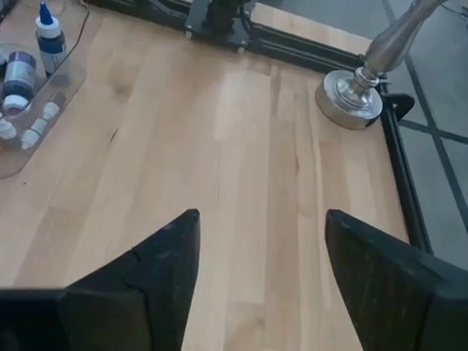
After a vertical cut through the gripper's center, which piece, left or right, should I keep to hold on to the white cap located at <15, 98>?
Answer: left
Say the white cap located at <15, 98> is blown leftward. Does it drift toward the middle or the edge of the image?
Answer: the edge
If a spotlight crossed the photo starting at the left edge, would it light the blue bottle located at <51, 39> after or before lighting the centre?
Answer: before
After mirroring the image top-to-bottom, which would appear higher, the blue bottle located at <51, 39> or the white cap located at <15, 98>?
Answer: the white cap
